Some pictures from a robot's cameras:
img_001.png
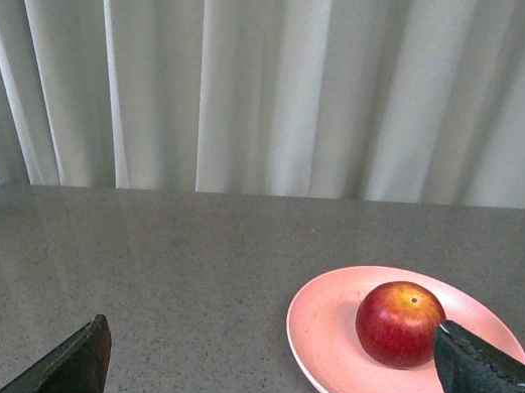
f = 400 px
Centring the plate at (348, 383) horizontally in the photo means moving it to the left.
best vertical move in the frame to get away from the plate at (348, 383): up
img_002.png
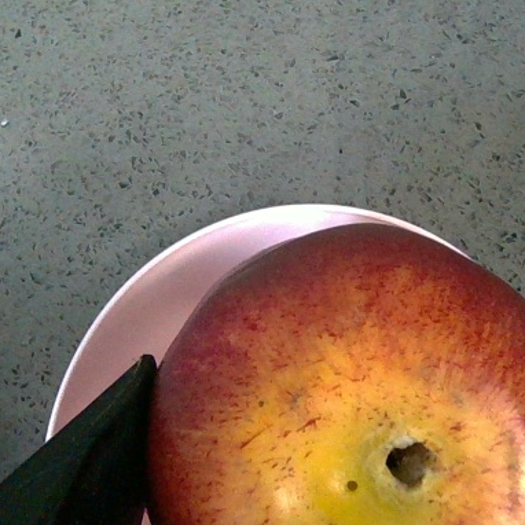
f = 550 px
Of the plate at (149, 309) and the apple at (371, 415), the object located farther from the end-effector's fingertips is the plate.
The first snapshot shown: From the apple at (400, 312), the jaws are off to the left as seen in the photo.
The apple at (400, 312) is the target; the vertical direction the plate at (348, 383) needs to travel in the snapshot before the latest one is up.
